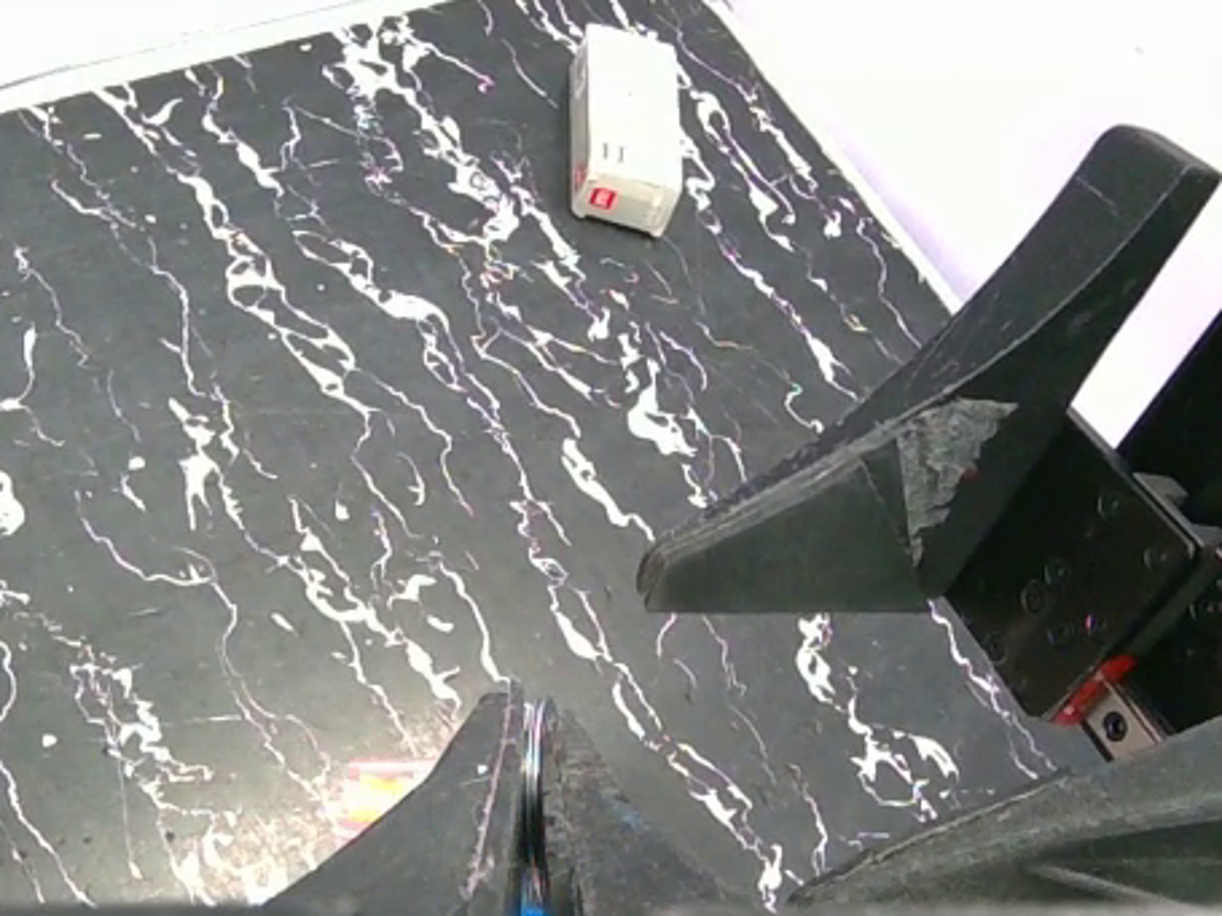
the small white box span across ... 0.061m
